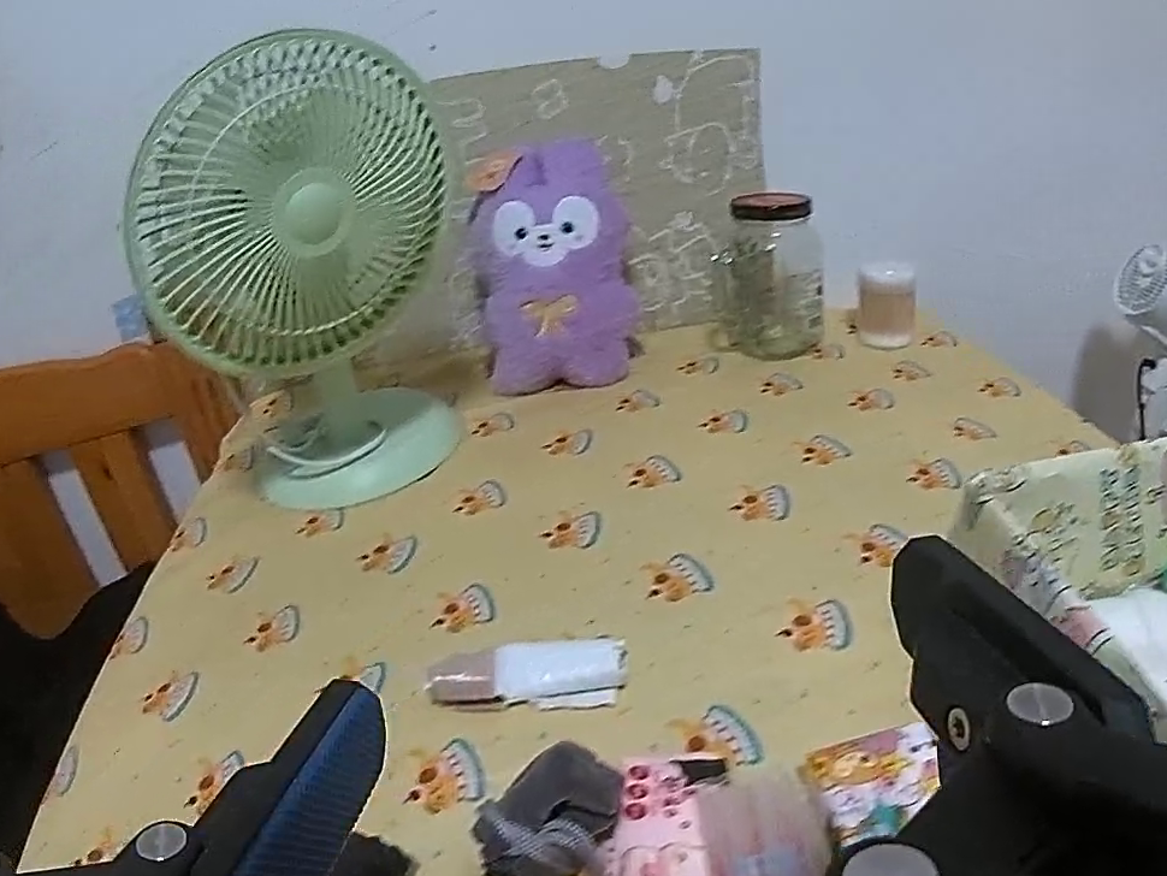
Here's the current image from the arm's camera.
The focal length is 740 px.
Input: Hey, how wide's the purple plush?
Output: 122 millimetres
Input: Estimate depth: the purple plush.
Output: 590 millimetres
